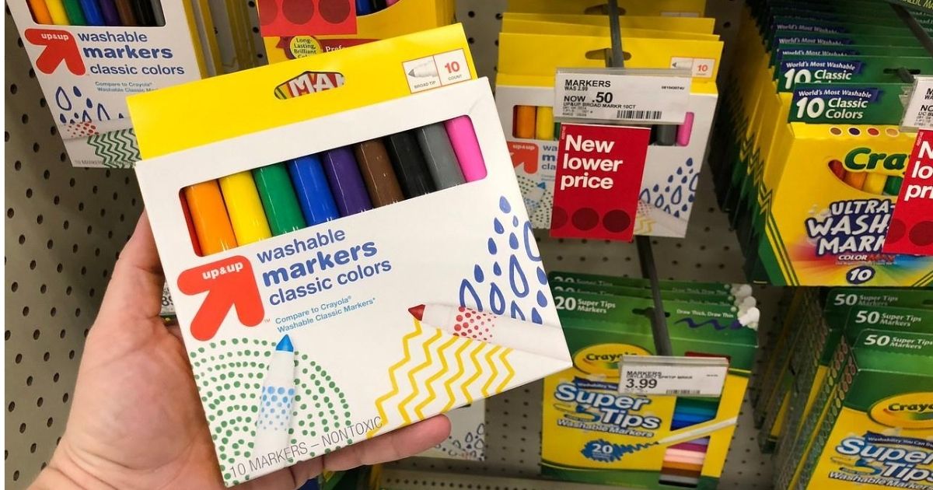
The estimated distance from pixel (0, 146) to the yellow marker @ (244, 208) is 156 mm.
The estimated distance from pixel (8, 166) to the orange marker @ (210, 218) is 151 mm.
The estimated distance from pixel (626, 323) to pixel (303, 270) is 198 mm.
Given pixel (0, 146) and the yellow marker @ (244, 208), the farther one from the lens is pixel (0, 146).
